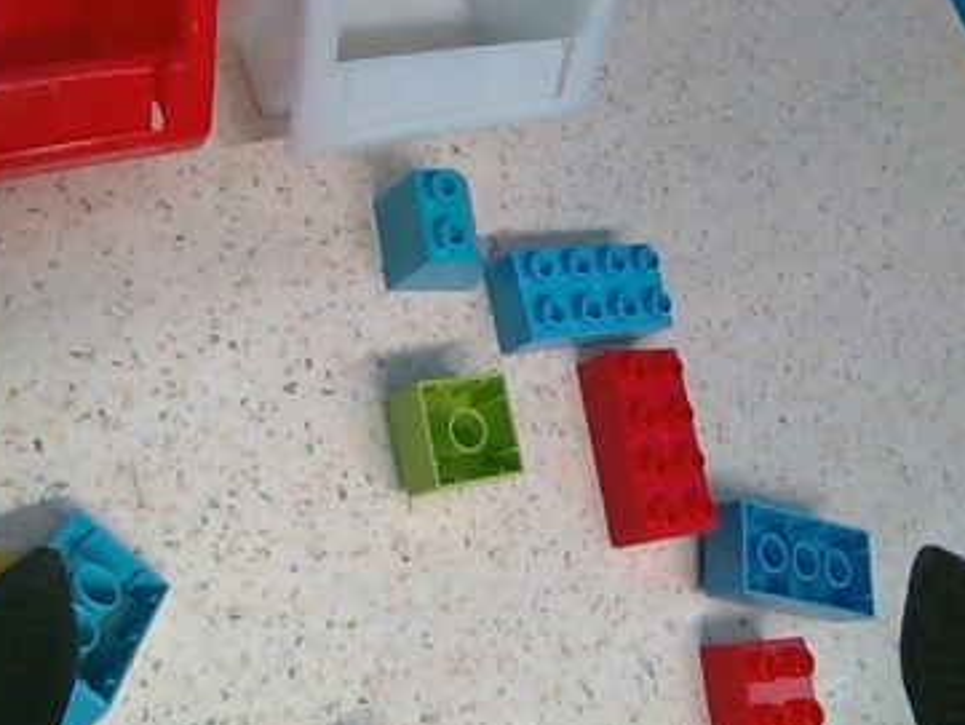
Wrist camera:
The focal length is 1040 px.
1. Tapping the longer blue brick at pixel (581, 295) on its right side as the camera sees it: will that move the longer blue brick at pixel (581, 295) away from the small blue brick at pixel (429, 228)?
no
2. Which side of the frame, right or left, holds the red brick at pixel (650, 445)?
right
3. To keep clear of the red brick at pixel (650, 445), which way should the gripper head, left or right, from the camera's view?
left
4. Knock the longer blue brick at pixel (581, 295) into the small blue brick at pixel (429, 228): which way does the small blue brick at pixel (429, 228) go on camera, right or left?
left
